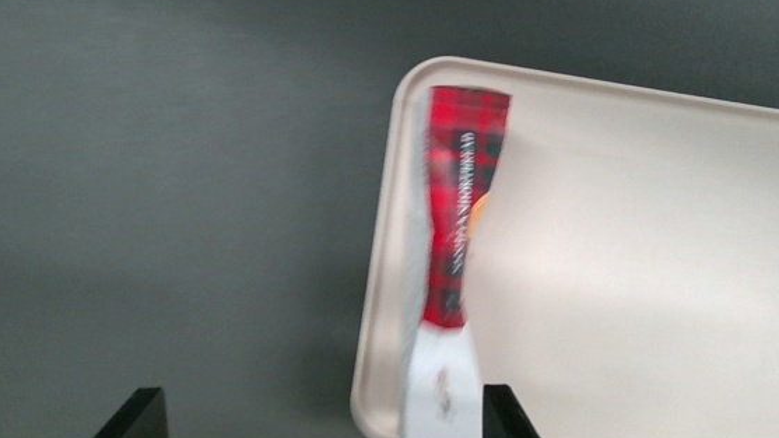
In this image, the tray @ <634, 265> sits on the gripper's right.
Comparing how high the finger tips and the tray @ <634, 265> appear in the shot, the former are lower.
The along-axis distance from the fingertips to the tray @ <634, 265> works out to 22 cm.
